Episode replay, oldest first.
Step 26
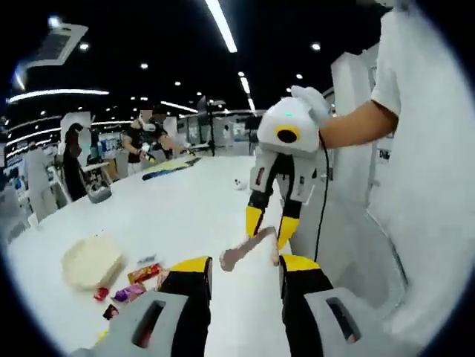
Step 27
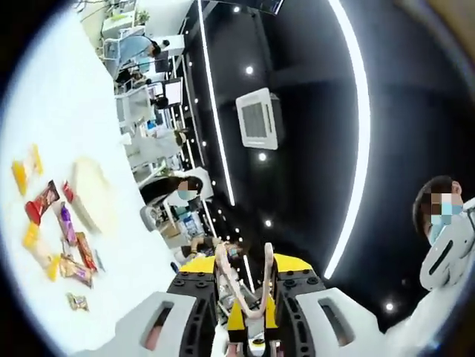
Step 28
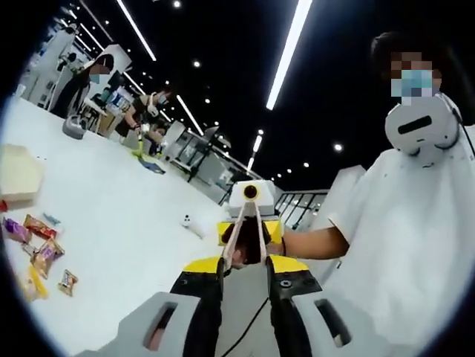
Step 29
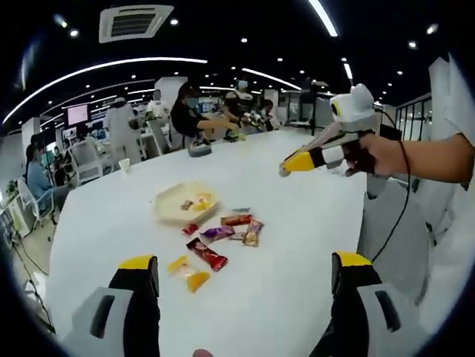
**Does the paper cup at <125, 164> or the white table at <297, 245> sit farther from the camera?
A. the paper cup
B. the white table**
A

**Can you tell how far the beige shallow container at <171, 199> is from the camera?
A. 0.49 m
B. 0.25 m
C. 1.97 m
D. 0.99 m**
A

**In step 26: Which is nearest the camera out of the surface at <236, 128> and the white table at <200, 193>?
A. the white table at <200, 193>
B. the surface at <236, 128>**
A

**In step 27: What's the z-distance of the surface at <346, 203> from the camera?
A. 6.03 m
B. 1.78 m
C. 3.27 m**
B

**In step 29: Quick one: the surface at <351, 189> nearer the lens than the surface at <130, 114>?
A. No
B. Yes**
B

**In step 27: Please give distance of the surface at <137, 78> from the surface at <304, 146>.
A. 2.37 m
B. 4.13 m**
B

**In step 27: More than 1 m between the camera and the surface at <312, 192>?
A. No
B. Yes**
B

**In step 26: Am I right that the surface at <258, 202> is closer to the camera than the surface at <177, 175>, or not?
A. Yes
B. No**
A

